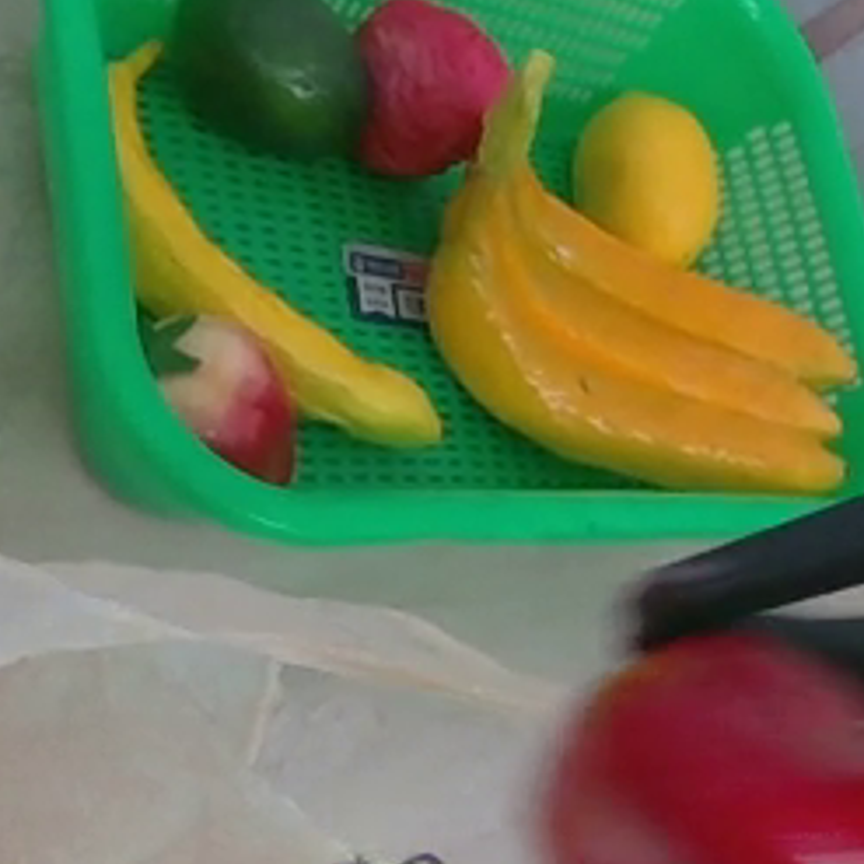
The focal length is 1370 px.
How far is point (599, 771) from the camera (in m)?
0.140
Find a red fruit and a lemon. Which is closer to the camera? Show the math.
Red fruit: at (425, 85), depth ~ 52.1 cm
Lemon: at (648, 176), depth ~ 59.3 cm
Compare the depths: 52.1 < 59.3
Answer: red fruit
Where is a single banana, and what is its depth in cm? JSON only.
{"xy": [232, 288], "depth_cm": 45.8}
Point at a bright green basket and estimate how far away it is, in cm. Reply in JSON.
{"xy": [82, 183], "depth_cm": 37.4}
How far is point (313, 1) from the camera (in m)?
0.498
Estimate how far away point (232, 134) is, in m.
0.512
